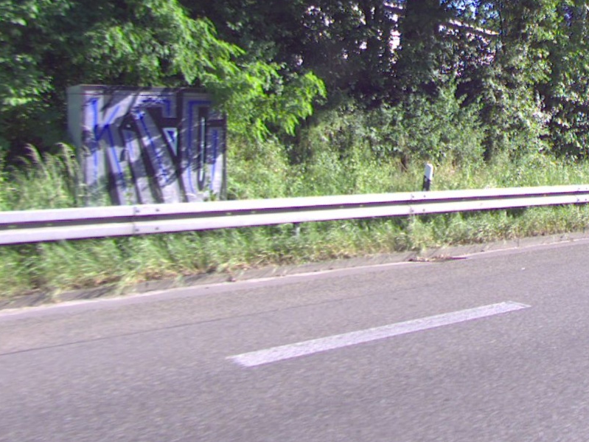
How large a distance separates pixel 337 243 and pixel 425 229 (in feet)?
5.16

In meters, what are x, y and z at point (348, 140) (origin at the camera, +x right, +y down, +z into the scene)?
(1.04, -1.48, 13.96)

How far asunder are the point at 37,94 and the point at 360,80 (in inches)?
298

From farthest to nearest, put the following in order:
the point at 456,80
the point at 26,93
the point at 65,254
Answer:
the point at 456,80, the point at 26,93, the point at 65,254

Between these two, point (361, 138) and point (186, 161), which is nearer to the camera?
point (186, 161)

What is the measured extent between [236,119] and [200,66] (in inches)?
52.2

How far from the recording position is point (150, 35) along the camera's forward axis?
34.4ft

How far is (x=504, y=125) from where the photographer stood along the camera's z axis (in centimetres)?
1672

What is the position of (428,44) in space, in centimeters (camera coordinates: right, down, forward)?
(282, -354, 1488)

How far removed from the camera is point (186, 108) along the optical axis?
10748 mm

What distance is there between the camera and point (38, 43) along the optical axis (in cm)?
1075

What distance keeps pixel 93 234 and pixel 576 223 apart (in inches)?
321

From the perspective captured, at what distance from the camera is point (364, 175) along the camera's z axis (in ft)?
42.7

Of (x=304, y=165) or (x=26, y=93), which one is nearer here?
(x=26, y=93)

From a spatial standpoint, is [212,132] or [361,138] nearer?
[212,132]

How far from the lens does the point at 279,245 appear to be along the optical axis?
912 cm

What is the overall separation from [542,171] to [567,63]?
310 centimetres

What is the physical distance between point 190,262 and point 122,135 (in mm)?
2787

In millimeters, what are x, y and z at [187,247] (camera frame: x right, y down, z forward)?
(-1176, 272, 8643)

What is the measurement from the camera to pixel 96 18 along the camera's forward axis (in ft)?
37.5

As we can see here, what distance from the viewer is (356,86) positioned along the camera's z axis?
16.6m

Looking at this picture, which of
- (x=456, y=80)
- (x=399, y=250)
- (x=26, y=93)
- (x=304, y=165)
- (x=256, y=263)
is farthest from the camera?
(x=456, y=80)

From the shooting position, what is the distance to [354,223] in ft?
32.8
